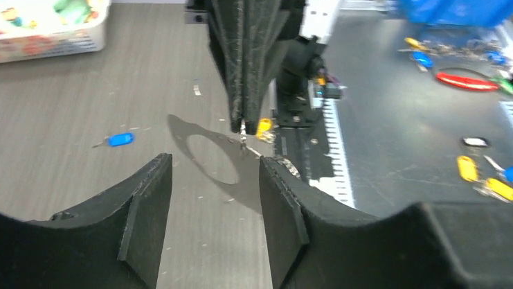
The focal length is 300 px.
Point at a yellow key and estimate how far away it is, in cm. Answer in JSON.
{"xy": [466, 165], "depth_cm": 52.6}
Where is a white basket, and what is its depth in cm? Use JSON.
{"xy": [82, 39], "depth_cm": 62.8}
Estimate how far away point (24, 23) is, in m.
0.59
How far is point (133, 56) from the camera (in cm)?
68.3
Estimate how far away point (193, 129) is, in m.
0.58
